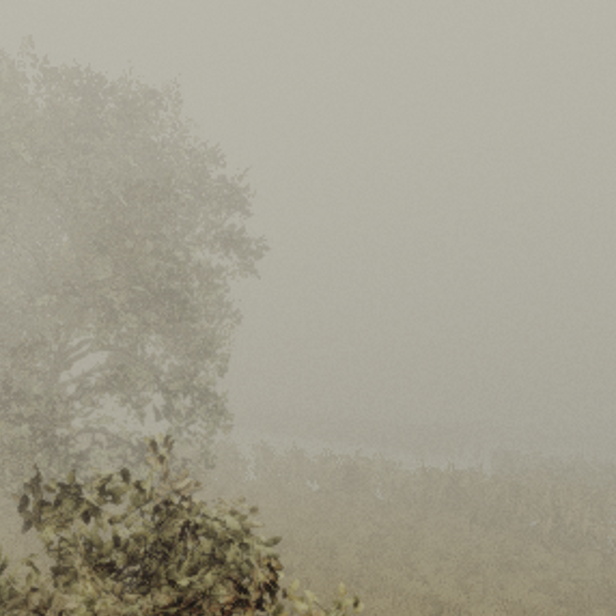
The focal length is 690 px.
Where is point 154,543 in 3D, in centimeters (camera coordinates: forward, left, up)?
(703, 158, -235)

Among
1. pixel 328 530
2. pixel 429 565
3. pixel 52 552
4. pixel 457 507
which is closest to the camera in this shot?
pixel 52 552

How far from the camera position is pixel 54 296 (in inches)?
633

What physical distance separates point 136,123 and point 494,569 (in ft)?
48.3

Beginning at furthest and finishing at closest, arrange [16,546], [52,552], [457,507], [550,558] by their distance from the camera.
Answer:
[457,507]
[550,558]
[16,546]
[52,552]

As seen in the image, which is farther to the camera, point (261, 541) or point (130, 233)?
point (130, 233)

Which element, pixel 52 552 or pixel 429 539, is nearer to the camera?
pixel 52 552

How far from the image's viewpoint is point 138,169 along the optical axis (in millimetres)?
18180

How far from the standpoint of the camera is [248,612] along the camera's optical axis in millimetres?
6320

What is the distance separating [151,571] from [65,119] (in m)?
12.7

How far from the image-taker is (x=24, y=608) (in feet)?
22.0

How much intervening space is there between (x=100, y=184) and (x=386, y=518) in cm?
1422

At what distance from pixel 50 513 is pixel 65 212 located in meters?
13.6

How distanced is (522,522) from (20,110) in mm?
20602

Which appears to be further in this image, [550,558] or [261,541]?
[550,558]

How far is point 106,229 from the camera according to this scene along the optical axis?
16.2 m

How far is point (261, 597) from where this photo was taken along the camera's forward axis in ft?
19.9

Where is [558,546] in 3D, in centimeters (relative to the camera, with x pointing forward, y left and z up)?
(2179, -740, -703)

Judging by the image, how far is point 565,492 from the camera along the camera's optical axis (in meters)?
24.5

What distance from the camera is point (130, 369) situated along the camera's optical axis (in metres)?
15.7

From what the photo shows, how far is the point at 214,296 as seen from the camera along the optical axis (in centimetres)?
1590

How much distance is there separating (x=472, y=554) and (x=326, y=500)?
25.6 feet

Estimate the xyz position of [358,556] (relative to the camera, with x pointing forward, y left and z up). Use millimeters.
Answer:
(18219, -1200, -6278)
